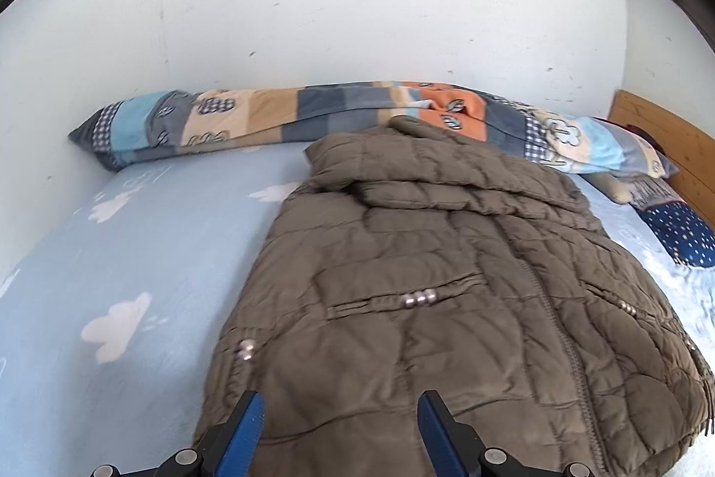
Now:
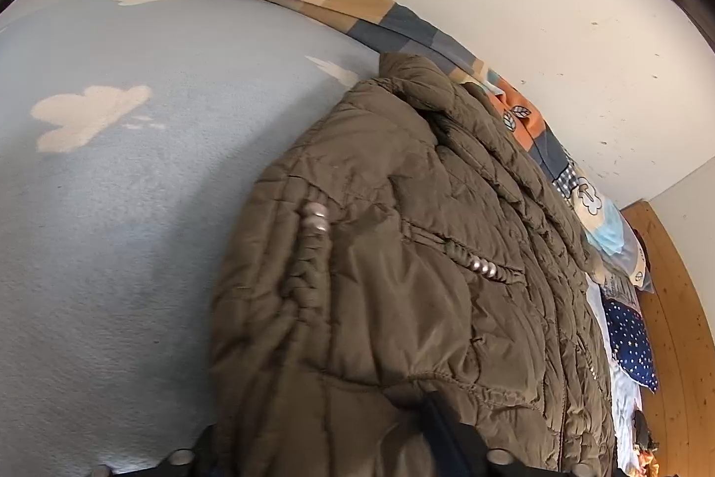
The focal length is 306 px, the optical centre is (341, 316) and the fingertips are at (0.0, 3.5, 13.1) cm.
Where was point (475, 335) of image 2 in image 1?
[407, 363]
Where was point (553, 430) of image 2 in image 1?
[557, 403]
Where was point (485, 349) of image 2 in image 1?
[421, 371]
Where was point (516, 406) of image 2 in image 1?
[473, 407]
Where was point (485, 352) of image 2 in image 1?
[419, 374]
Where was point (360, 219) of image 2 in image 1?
[281, 332]
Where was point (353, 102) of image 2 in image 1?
[274, 232]
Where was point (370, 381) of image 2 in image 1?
[296, 435]
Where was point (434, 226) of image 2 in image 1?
[353, 296]
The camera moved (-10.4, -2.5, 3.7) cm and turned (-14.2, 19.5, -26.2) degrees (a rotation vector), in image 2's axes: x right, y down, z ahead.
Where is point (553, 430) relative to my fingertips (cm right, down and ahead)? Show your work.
In image 1: (557, 403)
Lens distortion: too large to triangulate
Depth ≈ 17.4 cm
Right of the camera ≈ 15.7 cm
Down from the camera ≈ 8.4 cm
From the fingertips = (right, down, depth) − fingertips = (15.7, 8.4, 17.4) − (0.0, 3.5, 13.1) = (15.7, 4.9, 4.3) cm
Would closing now pinch that exact spot? no
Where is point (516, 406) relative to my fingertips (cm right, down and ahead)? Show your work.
In image 1: (473, 407)
Lens distortion: too large to triangulate
Depth ≈ 14.1 cm
Right of the camera ≈ 9.5 cm
Down from the camera ≈ 4.9 cm
From the fingertips = (right, down, depth) − fingertips = (9.5, 4.9, 14.1) − (0.0, 3.5, 13.1) = (9.5, 1.4, 1.0) cm
Would closing now pinch that exact spot? no
